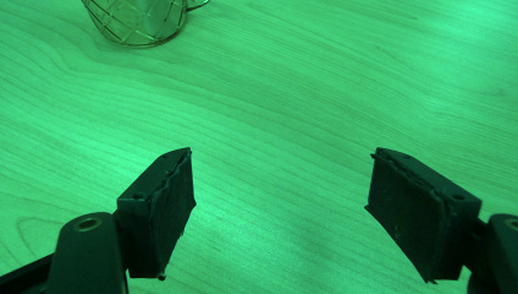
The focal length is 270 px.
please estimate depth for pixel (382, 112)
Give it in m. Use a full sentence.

Pixel (382, 112) has a depth from the camera of 0.181 metres.

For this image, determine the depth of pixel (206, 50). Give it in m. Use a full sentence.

From the lens, pixel (206, 50) is about 0.202 metres away.

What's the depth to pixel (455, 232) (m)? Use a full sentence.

The image puts pixel (455, 232) at a depth of 0.066 metres.

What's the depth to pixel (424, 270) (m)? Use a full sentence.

Pixel (424, 270) lies at roughly 0.073 metres from the camera.

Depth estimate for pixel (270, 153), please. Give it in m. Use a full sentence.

The depth of pixel (270, 153) is 0.161 metres.

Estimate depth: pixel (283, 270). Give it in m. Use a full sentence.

The depth of pixel (283, 270) is 0.129 metres.

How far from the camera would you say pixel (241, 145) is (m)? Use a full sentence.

Measured from the camera, pixel (241, 145) is 0.163 metres away.

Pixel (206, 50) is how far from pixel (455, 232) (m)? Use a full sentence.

In the real scene, pixel (455, 232) and pixel (206, 50) are separated by 0.188 metres, point to point.

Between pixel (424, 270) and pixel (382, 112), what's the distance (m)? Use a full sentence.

The segment joining pixel (424, 270) and pixel (382, 112) has a length of 0.129 metres.

